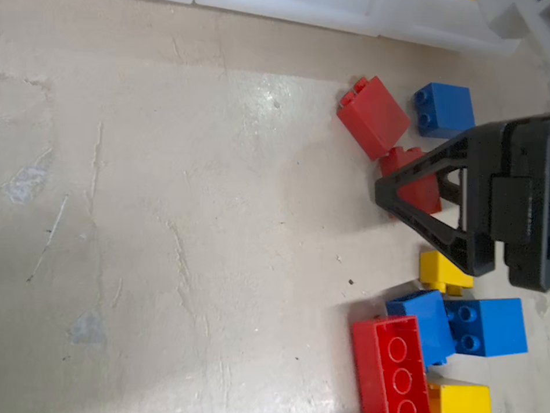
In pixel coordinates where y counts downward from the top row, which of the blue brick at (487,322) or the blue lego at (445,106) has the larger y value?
The blue brick.

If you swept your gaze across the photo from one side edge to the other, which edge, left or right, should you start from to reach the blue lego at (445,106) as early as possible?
Right.

